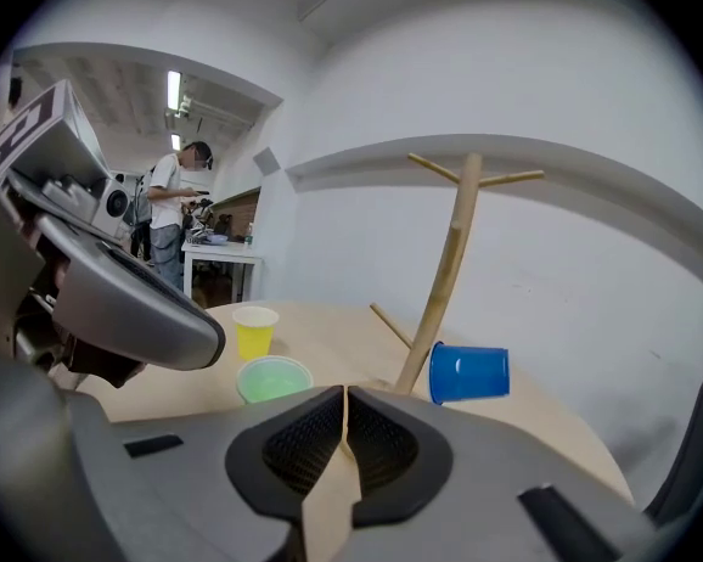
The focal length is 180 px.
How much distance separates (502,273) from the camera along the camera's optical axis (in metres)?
0.58

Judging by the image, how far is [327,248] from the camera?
120.0cm

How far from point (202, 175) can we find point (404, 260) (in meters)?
5.85

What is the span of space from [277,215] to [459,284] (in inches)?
54.76

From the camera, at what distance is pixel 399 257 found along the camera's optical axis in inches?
34.17

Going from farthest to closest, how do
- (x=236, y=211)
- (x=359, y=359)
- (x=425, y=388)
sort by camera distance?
(x=236, y=211)
(x=359, y=359)
(x=425, y=388)

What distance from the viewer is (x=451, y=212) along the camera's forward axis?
707 mm

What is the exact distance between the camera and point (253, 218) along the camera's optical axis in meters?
2.24

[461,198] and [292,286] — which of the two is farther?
[292,286]

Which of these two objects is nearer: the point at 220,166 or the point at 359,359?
the point at 359,359

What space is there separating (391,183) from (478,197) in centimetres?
44.3

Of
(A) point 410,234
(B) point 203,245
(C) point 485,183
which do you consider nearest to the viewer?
(C) point 485,183

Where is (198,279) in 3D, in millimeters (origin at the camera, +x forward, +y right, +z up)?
(2340, -2358, 49)

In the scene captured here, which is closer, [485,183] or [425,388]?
[485,183]

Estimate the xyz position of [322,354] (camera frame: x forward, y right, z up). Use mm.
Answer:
(350, -57, -148)

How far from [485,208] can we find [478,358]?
0.71 m

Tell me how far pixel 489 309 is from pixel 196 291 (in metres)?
2.90

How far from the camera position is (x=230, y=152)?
3329mm

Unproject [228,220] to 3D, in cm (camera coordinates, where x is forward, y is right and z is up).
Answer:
(299.4, -232.1, 116.3)

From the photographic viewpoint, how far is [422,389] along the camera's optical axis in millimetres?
301

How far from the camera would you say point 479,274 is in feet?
2.09

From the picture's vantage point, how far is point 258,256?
132.5 centimetres

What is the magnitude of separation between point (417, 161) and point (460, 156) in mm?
741
